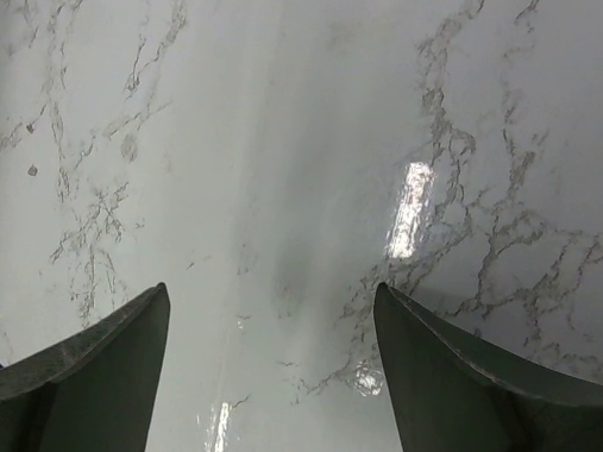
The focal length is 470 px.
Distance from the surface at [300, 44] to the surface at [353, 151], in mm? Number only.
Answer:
45
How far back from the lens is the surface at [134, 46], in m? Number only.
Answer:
0.216
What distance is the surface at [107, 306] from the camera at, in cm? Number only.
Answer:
23.6
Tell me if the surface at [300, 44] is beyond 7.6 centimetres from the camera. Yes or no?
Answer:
yes
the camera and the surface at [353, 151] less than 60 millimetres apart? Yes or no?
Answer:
no
